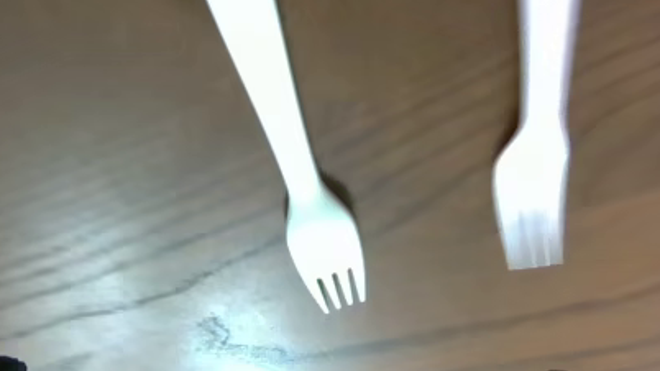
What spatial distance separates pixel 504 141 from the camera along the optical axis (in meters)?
0.209

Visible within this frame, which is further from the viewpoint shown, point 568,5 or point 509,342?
point 509,342

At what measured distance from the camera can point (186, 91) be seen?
0.592 feet

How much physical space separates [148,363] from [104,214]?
7.0cm

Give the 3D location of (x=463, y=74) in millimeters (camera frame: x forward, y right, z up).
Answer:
(197, 47, 39)

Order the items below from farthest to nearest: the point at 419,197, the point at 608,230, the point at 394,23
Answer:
the point at 608,230 > the point at 419,197 > the point at 394,23

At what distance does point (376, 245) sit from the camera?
215 millimetres

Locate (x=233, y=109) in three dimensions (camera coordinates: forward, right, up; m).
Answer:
(0.186, -0.034, 0.027)

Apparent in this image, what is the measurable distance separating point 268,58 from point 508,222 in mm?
116

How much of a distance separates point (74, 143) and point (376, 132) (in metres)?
0.108

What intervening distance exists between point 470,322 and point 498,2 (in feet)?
0.428

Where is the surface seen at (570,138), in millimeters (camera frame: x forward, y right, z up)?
(213, 91, 18)

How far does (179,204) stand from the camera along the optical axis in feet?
0.636

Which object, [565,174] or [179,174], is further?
[565,174]

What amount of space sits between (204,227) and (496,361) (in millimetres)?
147

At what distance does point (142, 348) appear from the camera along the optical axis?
212 mm

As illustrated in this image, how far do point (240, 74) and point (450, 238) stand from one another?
106mm

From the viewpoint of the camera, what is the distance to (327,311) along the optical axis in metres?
0.220

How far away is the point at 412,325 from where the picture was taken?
23.2 centimetres

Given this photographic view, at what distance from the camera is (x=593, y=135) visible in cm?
21.5

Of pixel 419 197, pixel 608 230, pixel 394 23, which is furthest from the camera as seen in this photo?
pixel 608 230

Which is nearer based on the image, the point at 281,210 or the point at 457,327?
the point at 281,210

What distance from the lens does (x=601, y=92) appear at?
0.686 feet
